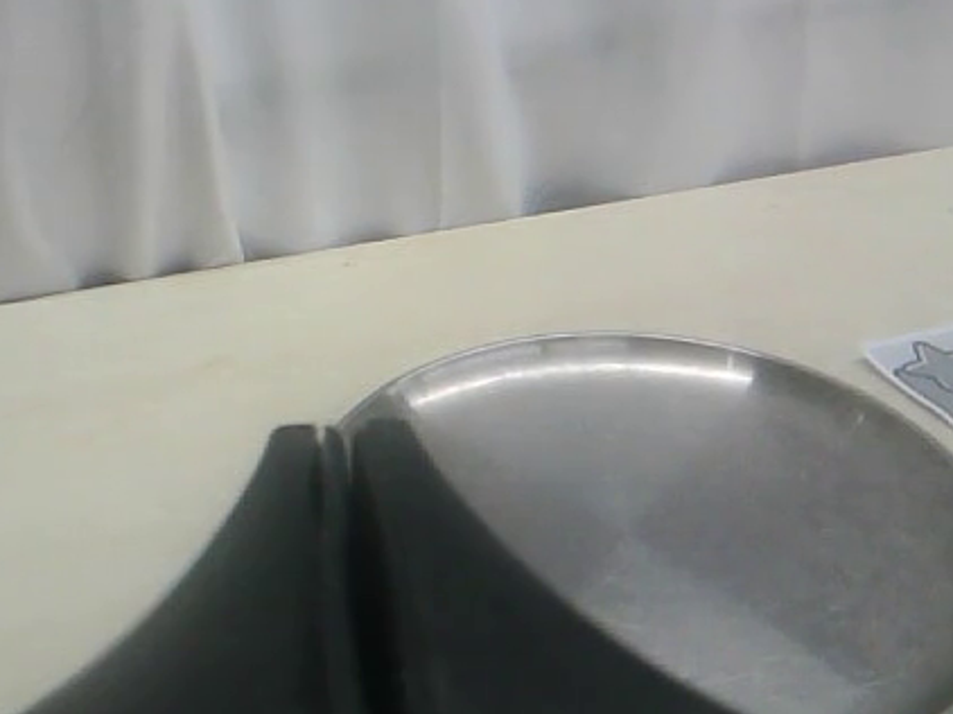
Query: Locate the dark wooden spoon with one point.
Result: can't see any dark wooden spoon
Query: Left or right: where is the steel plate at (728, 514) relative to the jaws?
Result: right
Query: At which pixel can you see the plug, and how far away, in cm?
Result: not in this picture
